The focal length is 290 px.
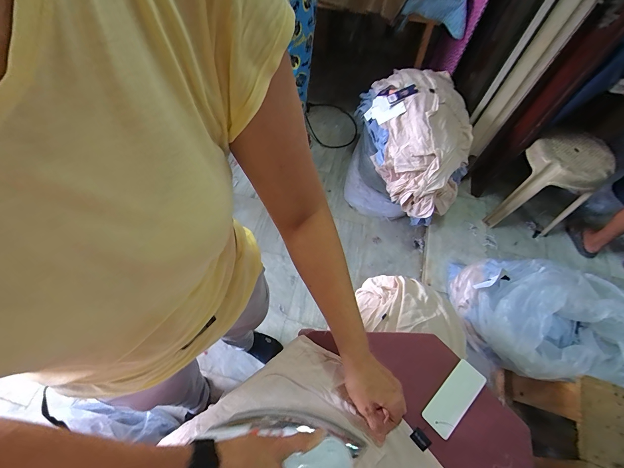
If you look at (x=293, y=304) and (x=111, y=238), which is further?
(x=293, y=304)

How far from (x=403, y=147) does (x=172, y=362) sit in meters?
1.09

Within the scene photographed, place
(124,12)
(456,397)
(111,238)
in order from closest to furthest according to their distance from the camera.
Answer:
(124,12) < (111,238) < (456,397)

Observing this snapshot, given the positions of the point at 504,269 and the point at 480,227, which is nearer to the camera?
the point at 504,269

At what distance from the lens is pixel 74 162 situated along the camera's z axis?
165 mm

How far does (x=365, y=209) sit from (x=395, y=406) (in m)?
1.21

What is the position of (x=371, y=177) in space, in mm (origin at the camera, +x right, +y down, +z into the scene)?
(285, -271, 1359)

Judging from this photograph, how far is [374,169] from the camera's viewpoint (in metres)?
1.31

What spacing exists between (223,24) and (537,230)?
1.78 meters

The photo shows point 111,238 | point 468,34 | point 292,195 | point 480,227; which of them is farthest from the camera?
point 480,227

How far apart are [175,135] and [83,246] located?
0.316ft

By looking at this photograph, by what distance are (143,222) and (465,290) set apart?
3.967 feet

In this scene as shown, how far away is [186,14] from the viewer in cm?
17.4

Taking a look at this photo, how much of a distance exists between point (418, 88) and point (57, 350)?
1309 millimetres

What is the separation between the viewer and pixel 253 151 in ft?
0.93

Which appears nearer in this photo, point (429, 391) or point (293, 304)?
point (429, 391)

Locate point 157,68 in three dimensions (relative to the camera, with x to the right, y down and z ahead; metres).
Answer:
(-0.096, -0.103, 0.178)

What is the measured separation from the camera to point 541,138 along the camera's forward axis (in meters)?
1.16

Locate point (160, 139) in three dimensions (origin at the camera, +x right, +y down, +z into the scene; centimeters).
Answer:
(-10.3, -6.4, 19.4)

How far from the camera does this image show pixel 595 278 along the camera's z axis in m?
1.06

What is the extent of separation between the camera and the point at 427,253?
1.45m

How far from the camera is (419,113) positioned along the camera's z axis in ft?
3.73

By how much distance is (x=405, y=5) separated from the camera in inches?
46.70
